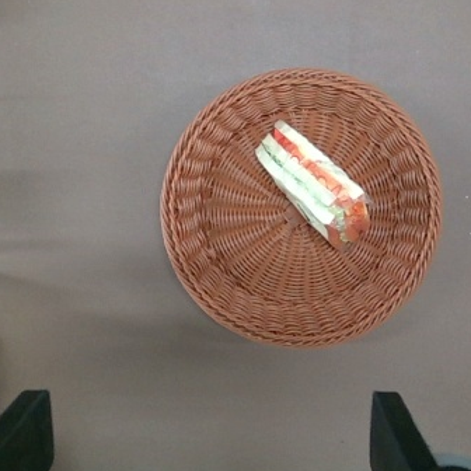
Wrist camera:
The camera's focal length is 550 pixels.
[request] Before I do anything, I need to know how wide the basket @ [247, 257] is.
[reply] 0.292 m.
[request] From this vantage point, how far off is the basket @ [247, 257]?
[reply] 0.622 m.
